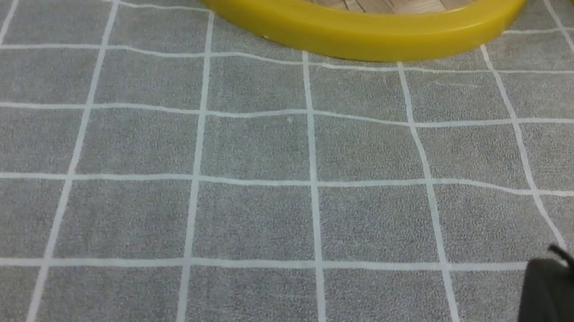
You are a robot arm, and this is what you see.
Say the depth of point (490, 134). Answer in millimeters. 289mm
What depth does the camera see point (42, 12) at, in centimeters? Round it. 32cm
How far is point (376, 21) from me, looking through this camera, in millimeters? 313mm
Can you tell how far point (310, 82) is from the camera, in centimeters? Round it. 30cm
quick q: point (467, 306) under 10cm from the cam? no
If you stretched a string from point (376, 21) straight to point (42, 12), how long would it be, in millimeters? 162mm
